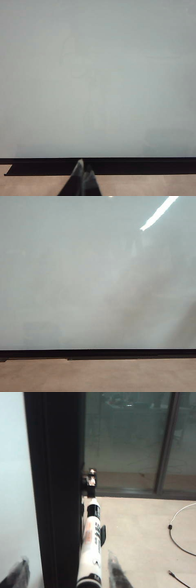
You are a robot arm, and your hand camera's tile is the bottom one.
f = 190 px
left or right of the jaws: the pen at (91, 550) right
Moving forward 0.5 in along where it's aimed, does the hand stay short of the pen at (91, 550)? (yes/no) yes
